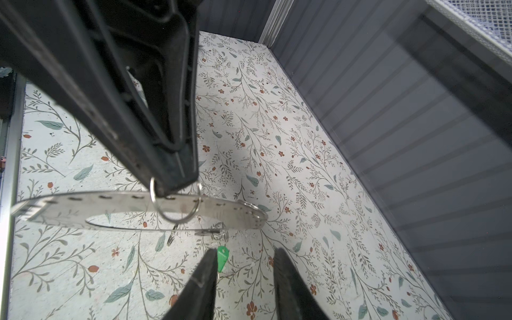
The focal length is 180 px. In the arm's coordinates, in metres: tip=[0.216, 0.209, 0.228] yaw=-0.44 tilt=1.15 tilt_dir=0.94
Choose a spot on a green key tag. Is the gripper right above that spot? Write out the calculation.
Green key tag: pixel (223, 252)
Where the gripper would land: (181, 285)
Gap right in the picture ≈ 0.057 m
Gap up in the picture ≈ 0.042 m
Picture right, in the arm's axes = (cos(yaw), sin(yaw)) = (cos(-0.44), sin(-0.44)) = (0.905, -0.426)
Picture up, in the arm's axes = (-sin(yaw), cos(yaw)) = (0.426, 0.905)
Move = gap right × picture right + gap up × picture up = 0.057 × (0.905, -0.426) + 0.042 × (0.426, 0.905) = (0.069, 0.014) m
Goal = tip + move = (0.216, 0.209) + (0.069, 0.014) = (0.285, 0.223) m
Distance to move = √(0.069² + 0.014²) = 0.070 m
Lined up (within 0.02 m)? 0.070 ≥ 0.02, so no
